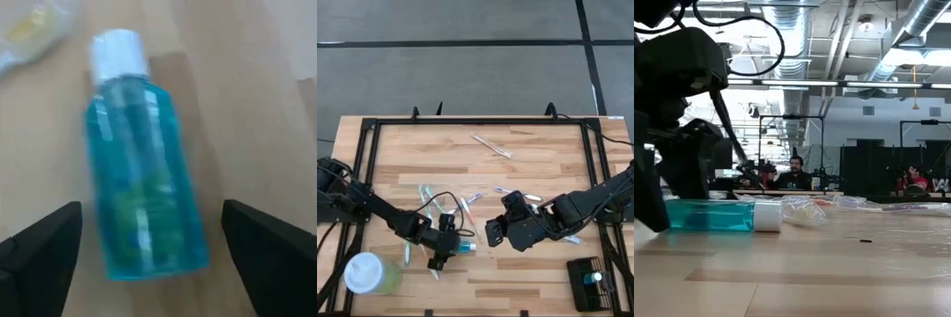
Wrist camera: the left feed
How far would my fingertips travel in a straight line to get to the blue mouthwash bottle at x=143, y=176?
2.2 centimeters

